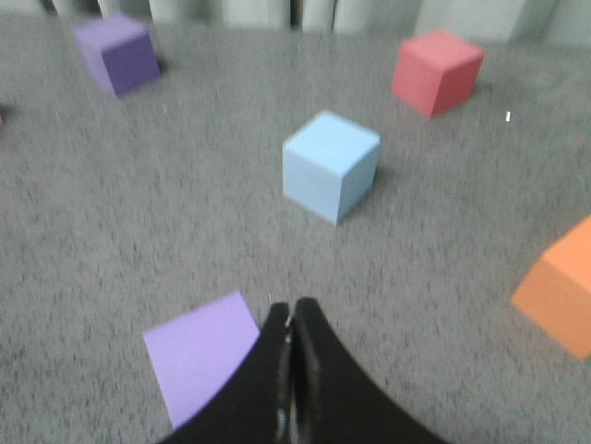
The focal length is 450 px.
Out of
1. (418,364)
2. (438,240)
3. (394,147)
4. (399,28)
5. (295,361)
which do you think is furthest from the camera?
(399,28)

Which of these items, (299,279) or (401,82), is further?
(401,82)

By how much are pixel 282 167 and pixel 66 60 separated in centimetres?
32.7

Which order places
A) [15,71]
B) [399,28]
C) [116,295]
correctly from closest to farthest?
[116,295], [15,71], [399,28]

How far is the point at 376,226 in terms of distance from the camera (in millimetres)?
394

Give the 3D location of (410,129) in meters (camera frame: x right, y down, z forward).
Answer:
(0.123, -0.086, 0.477)

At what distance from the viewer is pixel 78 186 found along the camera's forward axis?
423 millimetres

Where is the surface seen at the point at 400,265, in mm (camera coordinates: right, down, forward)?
(87, 44, 367)

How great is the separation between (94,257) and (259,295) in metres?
0.140

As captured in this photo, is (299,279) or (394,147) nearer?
(299,279)

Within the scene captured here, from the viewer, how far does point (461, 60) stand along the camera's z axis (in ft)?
1.497

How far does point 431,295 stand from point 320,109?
0.242m

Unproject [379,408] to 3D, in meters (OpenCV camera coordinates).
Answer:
(0.013, 0.030, 0.070)

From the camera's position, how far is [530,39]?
0.606 m

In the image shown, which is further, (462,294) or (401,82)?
(401,82)

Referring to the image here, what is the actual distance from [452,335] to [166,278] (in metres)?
0.219

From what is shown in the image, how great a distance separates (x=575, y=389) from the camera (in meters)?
0.304

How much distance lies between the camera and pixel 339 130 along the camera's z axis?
1.265ft

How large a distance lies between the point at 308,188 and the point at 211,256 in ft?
0.326

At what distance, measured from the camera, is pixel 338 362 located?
3.32 inches

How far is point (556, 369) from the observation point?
312 millimetres

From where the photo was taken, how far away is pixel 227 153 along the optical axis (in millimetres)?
453

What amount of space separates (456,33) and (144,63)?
40.3cm
